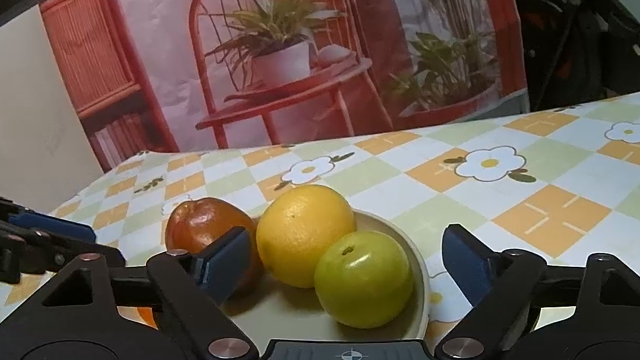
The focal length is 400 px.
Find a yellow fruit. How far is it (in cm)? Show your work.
Pixel: (310, 217)
Opposite edges: (271, 273), (332, 189)
Apparent span = sqrt((332 - 271)^2 + (273 - 189)^2) = 104 px
True span ≈ 5.7 cm
Distance = focal length * true span / apparent span = 400 * 5.7 / 104 = 21.9 cm
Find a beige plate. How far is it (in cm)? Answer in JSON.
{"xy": [284, 312], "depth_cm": 20.2}
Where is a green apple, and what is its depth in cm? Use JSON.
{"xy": [363, 277], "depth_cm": 16.2}
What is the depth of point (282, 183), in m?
0.378
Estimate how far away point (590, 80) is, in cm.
100.7
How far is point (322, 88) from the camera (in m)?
0.974
